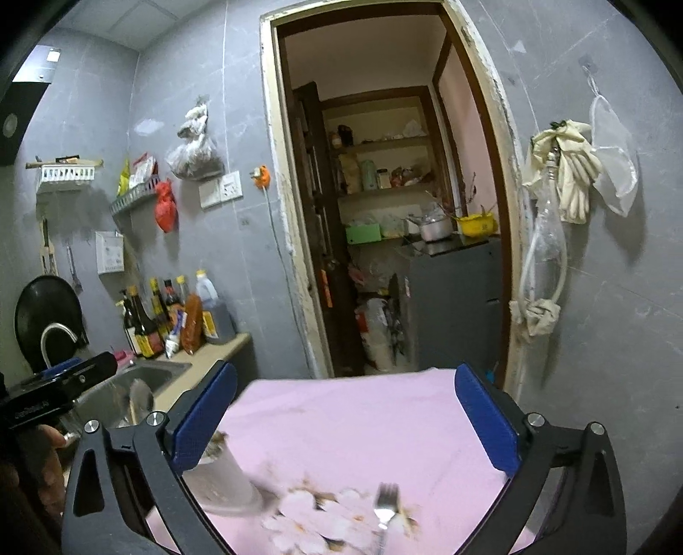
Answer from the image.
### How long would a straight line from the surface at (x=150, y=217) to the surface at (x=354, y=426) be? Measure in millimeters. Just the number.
1059

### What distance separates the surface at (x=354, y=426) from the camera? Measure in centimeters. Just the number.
39.1

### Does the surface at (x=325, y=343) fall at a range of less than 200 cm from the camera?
Yep

